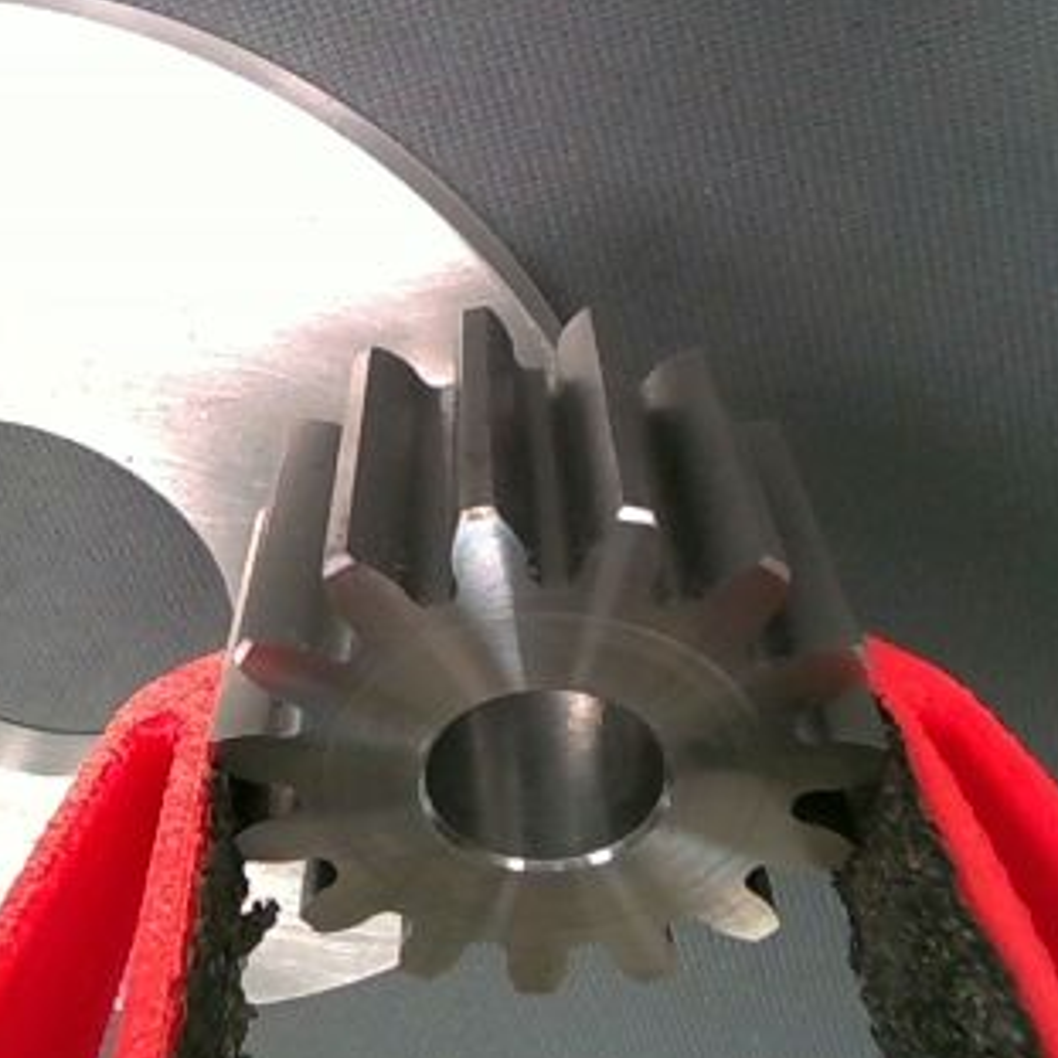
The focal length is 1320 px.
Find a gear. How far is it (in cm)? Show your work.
Location: (597, 607)
Edges: (244, 596), (875, 716)
Size in pixels = √((875 − 244)² + (716 − 596)²) = 642 px
Real size ≈ 3.9 cm
Depth = focal length × real size ÷ size in pixels = 1320 × 3.9 ÷ 642 = 8.0 cm
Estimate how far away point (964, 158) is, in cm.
11.9
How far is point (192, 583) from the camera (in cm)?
15.1
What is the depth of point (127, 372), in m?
0.13
